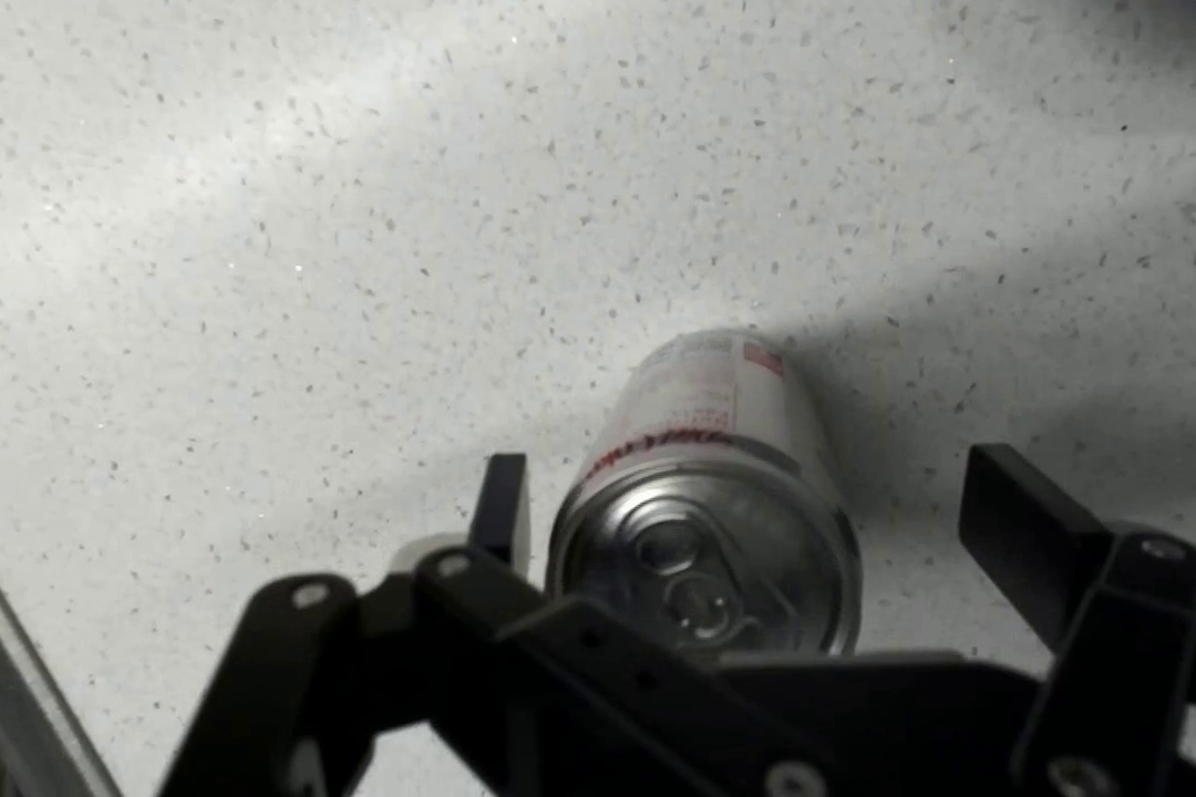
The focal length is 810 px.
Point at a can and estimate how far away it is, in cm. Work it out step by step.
Pixel: (702, 529)
Endpoints: (562, 504), (839, 488)
Span in the image = sqrt((839 - 562)**2 + (504 - 488)**2) = 277 px
Physical span ~ 4.8 cm
Depth = focal length * physical span / span in the image = 810 * 4.8 / 277 = 14.0 cm
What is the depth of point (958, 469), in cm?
21.9
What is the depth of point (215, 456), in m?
0.258
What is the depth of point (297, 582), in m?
0.109
